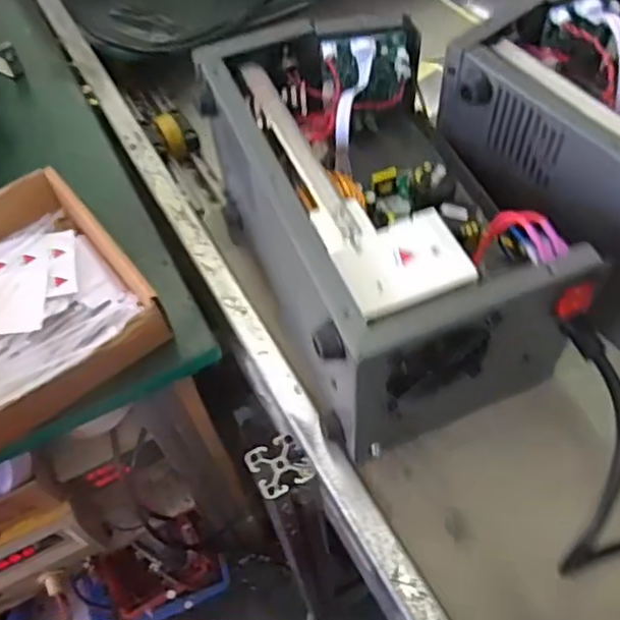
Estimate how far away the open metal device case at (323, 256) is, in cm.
47.9
